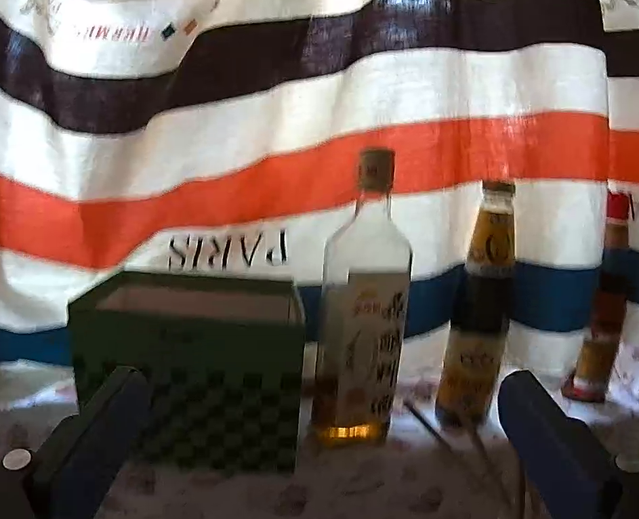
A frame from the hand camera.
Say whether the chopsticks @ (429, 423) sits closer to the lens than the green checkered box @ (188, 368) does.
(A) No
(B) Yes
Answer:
(A) No
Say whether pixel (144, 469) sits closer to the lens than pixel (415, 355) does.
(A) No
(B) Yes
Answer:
(B) Yes
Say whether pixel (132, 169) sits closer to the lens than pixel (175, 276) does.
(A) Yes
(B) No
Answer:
(A) Yes
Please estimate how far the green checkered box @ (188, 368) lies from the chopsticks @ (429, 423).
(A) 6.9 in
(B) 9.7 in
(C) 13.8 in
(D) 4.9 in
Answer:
(B) 9.7 in
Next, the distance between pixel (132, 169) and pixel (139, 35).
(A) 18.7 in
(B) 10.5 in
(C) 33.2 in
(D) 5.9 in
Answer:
(D) 5.9 in
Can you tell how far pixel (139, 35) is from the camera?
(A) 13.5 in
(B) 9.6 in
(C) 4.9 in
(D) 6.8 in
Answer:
(A) 13.5 in
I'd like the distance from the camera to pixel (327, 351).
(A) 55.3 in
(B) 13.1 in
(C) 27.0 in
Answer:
(B) 13.1 in
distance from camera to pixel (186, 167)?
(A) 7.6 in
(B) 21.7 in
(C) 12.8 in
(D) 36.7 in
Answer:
(C) 12.8 in
